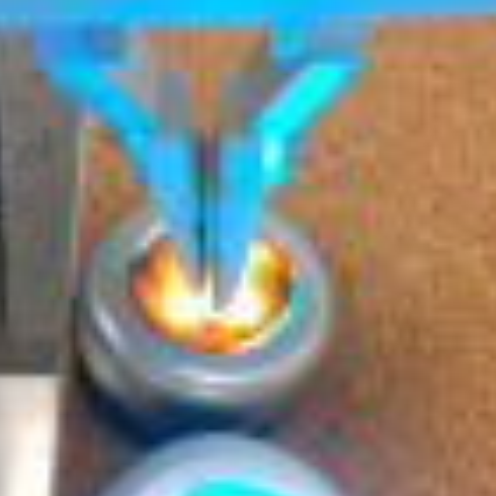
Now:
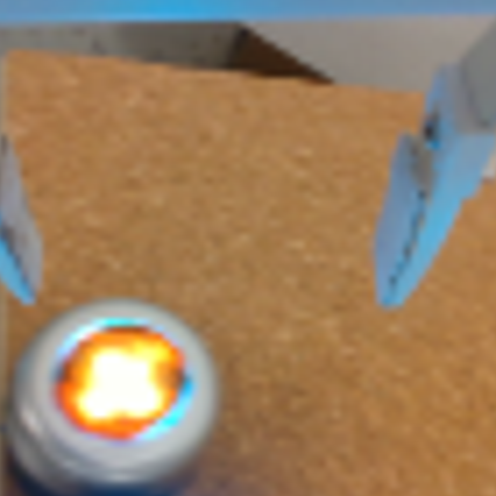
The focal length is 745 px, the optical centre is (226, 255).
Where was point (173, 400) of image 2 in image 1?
[276, 311]
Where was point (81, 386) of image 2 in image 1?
[164, 284]
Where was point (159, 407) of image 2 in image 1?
[258, 317]
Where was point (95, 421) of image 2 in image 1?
[179, 326]
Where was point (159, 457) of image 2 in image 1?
[255, 377]
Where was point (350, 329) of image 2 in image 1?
out of view
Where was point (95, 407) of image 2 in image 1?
[180, 310]
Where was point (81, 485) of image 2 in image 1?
[157, 401]
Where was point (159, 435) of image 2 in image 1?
[255, 350]
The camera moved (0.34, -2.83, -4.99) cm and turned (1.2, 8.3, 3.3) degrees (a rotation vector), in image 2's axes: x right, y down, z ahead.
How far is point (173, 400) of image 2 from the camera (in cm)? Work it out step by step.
Same point in image 1: (276, 311)
Lens distortion: small
With the camera's turn undone = (276, 311) rotated by (-1.2, -8.3, -3.3) degrees = (172, 327)
Parallax in y = 327 - 400 = -73 px
Pixels from centre = 327 - 255 = 72 px
Depth = (focal length * move down - pixels from centre * move ahead) / parallax = (745 * (-2.83) - 72 * (-4.99)) / (-73) = (-2108.35 - (-359.28)) / (-73) = -1749.07 / (-73) = 24.0 cm
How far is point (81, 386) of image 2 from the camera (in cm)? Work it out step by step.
Same point in image 1: (164, 284)
Lens distortion: small
With the camera's turn undone = (164, 284) rotated by (-1.2, -8.3, -3.3) degrees = (55, 307)
Parallax in y = 307 - 386 = -79 px
Pixels from centre = 307 - 255 = 52 px
Depth = (focal length * move down - pixels from centre * move ahead) / parallax = (745 * (-2.83) - 52 * (-4.99)) / (-79) = (-2108.35 - (-259.48)) / (-79) = -1848.87 / (-79) = 23.4 cm
